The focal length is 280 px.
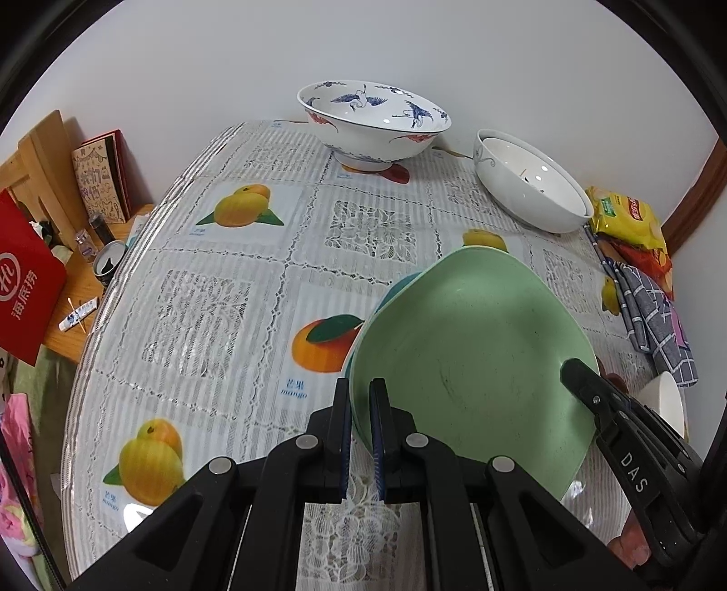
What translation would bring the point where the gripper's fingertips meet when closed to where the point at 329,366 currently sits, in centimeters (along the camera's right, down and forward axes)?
(-2.0, -0.1, 5.5)

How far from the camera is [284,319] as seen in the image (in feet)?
0.64

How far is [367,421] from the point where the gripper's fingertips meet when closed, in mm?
21

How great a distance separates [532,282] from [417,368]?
0.09 m

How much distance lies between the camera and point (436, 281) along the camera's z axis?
146 mm

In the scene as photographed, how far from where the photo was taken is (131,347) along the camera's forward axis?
162mm

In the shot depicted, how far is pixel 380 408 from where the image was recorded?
0.313 ft

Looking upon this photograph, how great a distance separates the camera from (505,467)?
63 millimetres

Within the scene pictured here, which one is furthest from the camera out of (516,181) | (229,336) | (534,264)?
(534,264)

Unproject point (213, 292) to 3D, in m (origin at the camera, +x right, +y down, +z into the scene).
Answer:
(-0.113, -0.019, 0.196)

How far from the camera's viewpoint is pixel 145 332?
0.559ft

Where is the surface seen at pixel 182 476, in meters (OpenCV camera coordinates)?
(-0.113, 0.103, 0.131)

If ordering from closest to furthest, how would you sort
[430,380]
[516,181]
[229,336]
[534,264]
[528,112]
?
[430,380] → [229,336] → [516,181] → [534,264] → [528,112]

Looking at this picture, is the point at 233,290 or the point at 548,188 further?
the point at 548,188

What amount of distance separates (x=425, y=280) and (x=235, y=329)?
0.13 metres

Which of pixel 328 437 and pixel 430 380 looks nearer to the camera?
pixel 328 437

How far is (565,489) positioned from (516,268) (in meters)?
0.13

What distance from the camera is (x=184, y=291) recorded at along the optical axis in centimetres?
19.2

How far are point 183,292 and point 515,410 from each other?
0.25m

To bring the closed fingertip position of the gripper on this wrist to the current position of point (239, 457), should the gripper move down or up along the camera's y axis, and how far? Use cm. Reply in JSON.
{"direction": "down", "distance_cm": 5.3}

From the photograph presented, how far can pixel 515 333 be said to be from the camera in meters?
0.16

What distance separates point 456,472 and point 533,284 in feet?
0.44

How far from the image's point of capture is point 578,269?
28.9 cm

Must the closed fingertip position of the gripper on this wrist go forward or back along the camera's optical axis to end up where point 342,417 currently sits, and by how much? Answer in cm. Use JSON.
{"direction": "back", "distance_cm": 4.1}

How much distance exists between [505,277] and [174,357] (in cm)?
22.9

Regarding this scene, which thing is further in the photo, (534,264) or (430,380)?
(534,264)

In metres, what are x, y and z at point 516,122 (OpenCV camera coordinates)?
(0.250, -0.308, 0.313)
